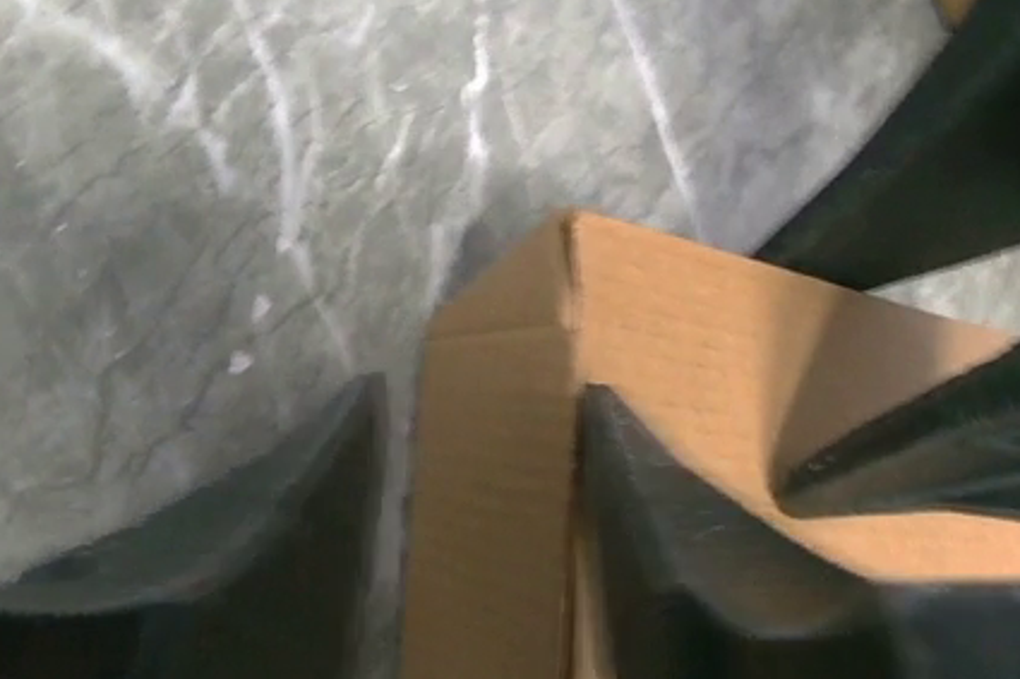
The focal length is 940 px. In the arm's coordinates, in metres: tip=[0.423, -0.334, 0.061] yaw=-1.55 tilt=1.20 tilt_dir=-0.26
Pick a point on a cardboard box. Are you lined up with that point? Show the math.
Cardboard box: at (747, 358)
Spot straight below the gripper: (363, 420)
Gap right in the image ~ 0.056 m
Gap up in the image ~ 0.012 m
Image right, in the arm's axes = (cos(yaw), sin(yaw)) = (cos(-1.55), sin(-1.55)) = (0.021, -1.000)
Image up, in the arm's axes = (-sin(yaw), cos(yaw)) = (1.000, 0.021)
Move = gap right * image right + gap up * image up = 0.056 * (0.021, -1.000) + 0.012 * (1.000, 0.021) = (0.013, -0.056) m
Target = tip + move = (0.423, -0.334) + (0.013, -0.056) = (0.436, -0.390) m
Distance to move = sqrt(0.013**2 + (-0.056)**2) = 0.057 m
Lined up (within 0.02 m)? 0.057 >= 0.02, so no
